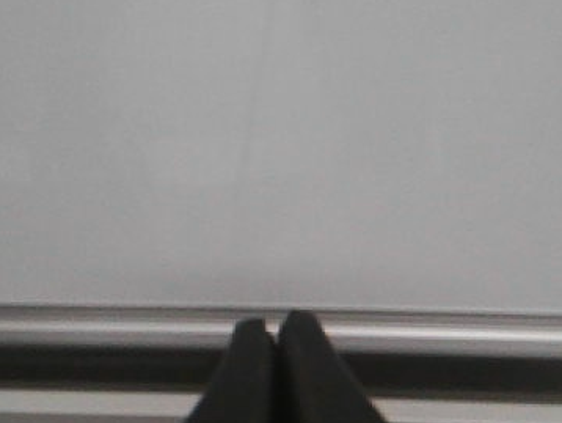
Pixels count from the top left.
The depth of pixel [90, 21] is 10.5 inches.
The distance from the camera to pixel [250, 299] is 12.3 inches.
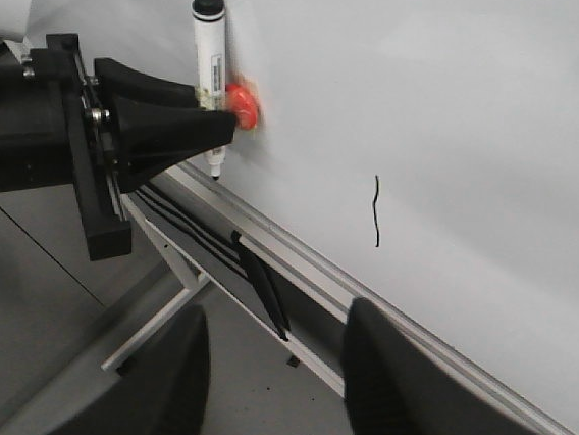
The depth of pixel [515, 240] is 8.4 inches.
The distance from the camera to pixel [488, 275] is 9.7 inches.
